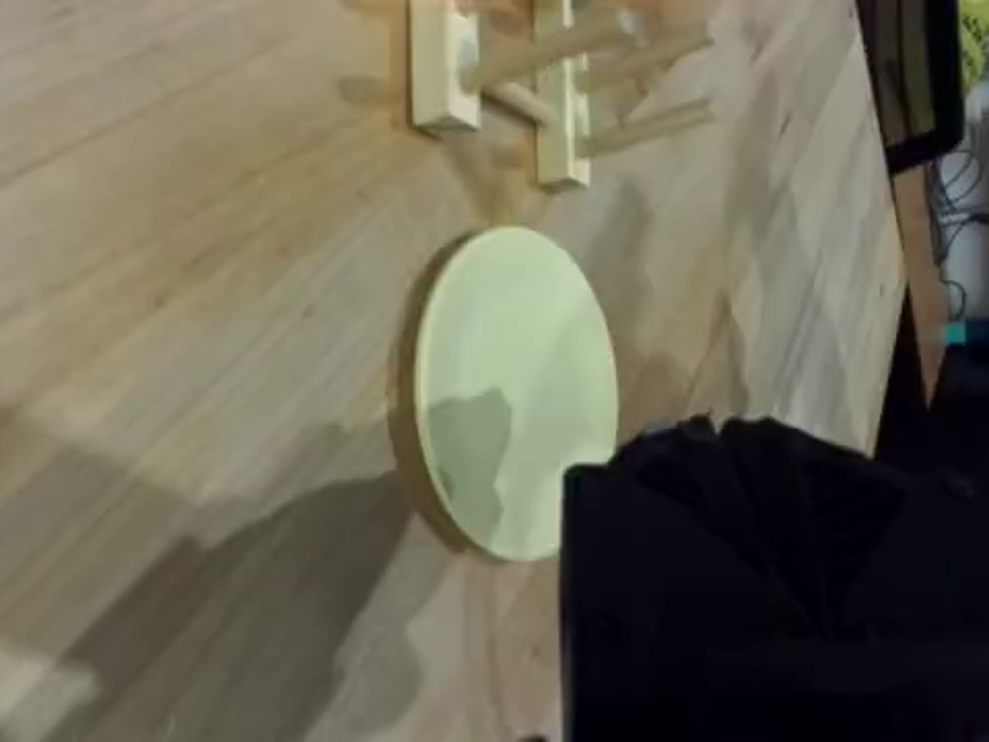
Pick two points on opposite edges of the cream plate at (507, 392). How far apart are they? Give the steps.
Physical size: about 11.5 cm
Edge pixels: (479, 548), (549, 238)
Size in the image = sqrt((549 - 479)^2 + (548 - 238)^2) = 318 px
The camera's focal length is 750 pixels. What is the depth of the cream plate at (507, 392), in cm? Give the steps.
Depth = focal length * physical size / size in the image = 750 * 11.5 / 318 = 27.1 cm
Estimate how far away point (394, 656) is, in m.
0.215
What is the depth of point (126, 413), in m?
0.159
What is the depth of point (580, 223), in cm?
31.3
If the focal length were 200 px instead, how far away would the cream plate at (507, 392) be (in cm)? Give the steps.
Depth = focal length * physical size / size in the image = 200 * 11.5 / 318 = 7.2 cm
